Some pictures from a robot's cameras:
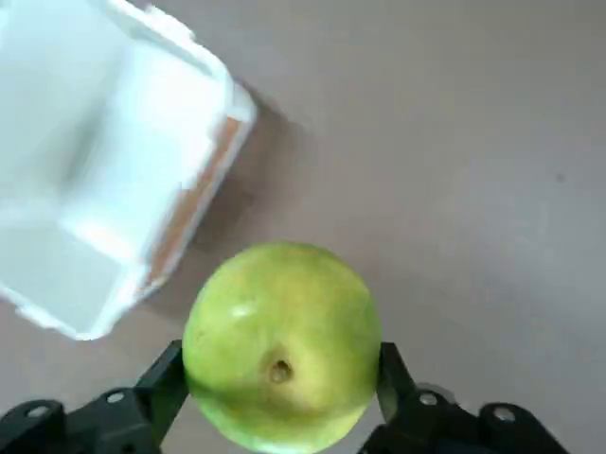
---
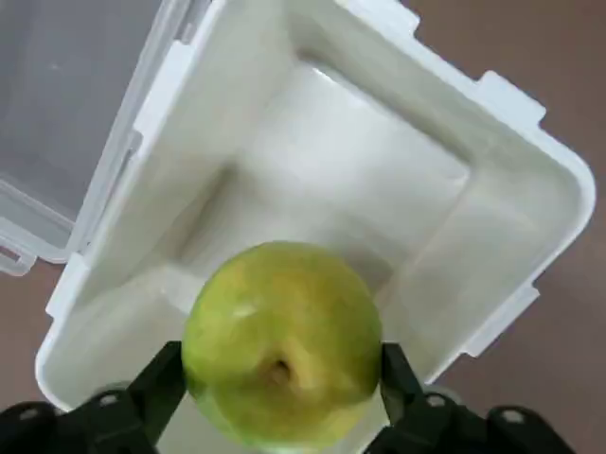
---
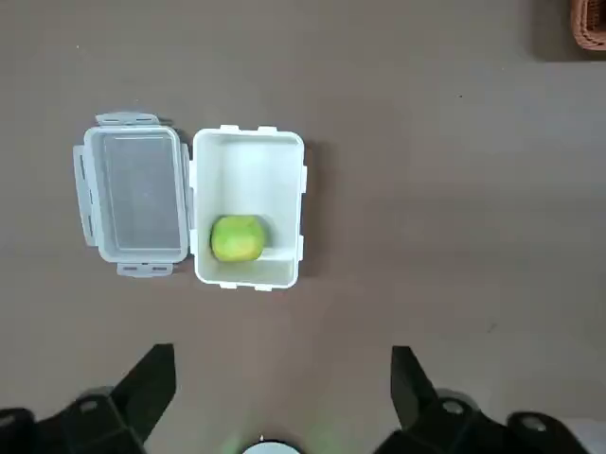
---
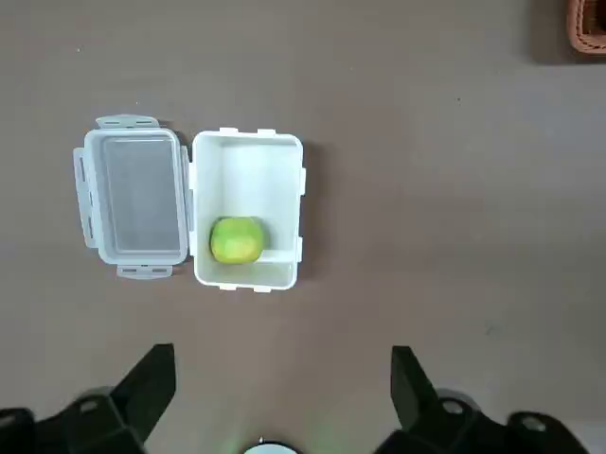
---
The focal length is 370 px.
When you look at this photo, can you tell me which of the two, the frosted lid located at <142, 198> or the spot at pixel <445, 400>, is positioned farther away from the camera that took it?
It's the frosted lid located at <142, 198>.

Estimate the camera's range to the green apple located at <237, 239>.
About 540 mm from the camera.

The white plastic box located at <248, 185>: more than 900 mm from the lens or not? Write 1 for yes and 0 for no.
0

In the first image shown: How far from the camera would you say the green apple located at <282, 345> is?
Its depth is about 117 mm.

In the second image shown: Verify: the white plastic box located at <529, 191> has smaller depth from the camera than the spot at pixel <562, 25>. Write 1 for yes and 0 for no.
1

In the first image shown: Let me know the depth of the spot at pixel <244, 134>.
I'd say 316 mm.

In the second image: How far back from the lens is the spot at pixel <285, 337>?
The spot at pixel <285, 337> sits about 118 mm away.

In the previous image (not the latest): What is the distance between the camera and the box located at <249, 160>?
Close to 591 mm.

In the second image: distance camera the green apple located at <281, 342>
Estimated at 119 mm.

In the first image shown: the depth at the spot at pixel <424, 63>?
Somewhere near 300 mm.

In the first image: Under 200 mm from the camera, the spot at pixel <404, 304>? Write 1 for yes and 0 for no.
0

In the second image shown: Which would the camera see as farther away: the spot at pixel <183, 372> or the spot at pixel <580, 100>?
The spot at pixel <580, 100> is farther.

